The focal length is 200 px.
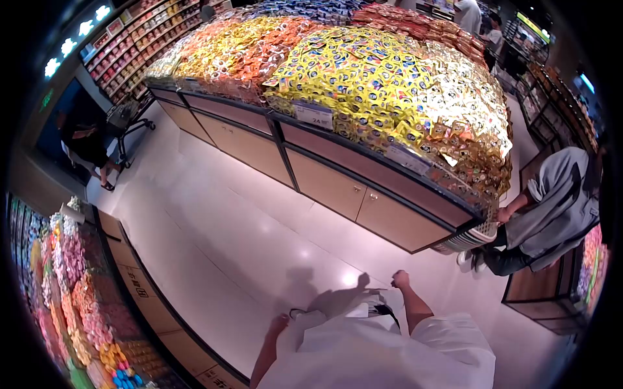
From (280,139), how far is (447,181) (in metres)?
0.766

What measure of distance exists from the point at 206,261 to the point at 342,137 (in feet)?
4.539

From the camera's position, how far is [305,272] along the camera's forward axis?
124.4 centimetres

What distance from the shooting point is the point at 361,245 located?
1.355m

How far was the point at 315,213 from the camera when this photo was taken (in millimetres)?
1498

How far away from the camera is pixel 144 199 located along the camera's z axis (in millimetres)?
1611

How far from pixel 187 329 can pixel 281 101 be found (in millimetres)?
1710

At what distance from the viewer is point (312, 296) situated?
1.244 m

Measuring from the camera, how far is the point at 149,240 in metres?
1.451

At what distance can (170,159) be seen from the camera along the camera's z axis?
1812 millimetres

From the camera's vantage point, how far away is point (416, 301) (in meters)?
0.417

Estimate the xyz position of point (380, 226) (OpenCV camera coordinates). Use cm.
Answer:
(45.1, 17.4, 121.4)

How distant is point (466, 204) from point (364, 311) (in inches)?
20.45

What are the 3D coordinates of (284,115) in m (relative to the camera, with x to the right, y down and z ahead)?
(-0.105, -0.350, 0.777)

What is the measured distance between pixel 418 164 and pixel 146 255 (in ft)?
7.328

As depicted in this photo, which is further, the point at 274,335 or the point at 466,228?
the point at 466,228

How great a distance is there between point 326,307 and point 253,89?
1.236 m

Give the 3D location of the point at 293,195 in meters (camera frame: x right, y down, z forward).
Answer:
(-0.130, -0.026, 1.532)

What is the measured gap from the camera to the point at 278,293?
4.157 feet
